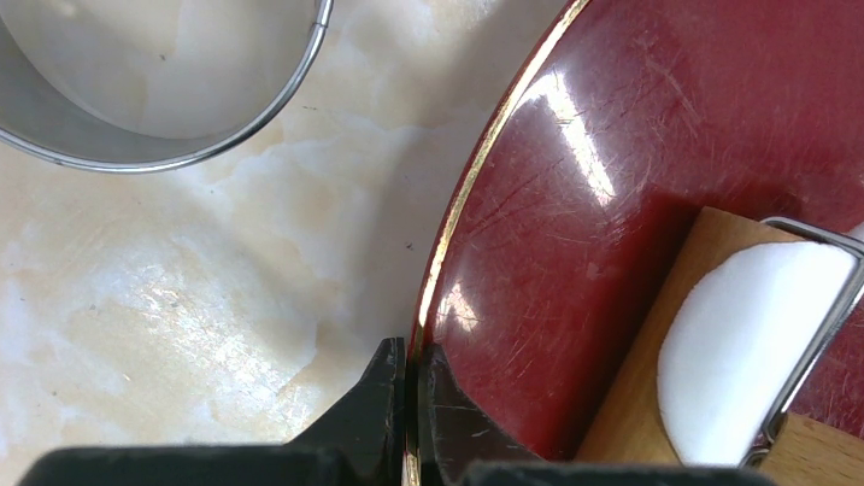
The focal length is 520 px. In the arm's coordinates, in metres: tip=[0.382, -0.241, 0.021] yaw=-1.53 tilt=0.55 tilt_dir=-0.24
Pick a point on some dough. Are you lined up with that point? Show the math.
Dough: pixel (734, 350)
Where the gripper would land: (408, 353)
Offset right in the image ≈ 0.079 m
Offset up in the image ≈ 0.010 m
Image right, in the arm's axes = (cos(yaw), sin(yaw)) = (cos(-1.53), sin(-1.53)) = (0.041, -0.999)
Image up, in the arm's axes = (-sin(yaw), cos(yaw)) = (0.999, 0.041)
Move = offset right × image right + offset up × image up = 0.079 × (0.041, -0.999) + 0.010 × (0.999, 0.041) = (0.013, -0.079) m
Goal = tip + move = (0.382, -0.241) + (0.013, -0.079) = (0.395, -0.320) m
Distance to move = √(0.013² + (-0.079)²) = 0.080 m
Lined up (within 0.02 m)? 0.080 ≥ 0.02, so no
